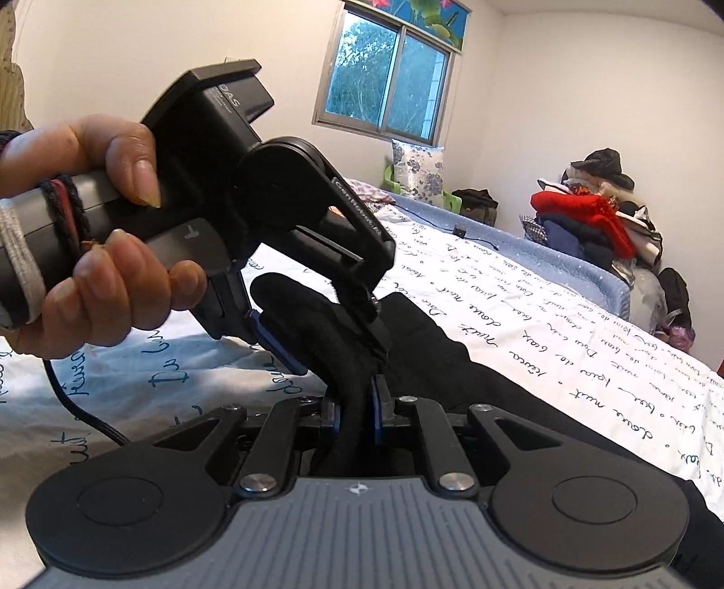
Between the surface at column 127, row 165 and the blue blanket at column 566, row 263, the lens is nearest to the surface at column 127, row 165.
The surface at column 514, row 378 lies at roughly 27 centimeters from the camera.
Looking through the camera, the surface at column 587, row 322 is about 45 centimeters away.
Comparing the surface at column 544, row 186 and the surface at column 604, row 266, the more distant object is the surface at column 544, row 186.
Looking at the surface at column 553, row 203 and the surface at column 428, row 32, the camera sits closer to the surface at column 553, row 203.
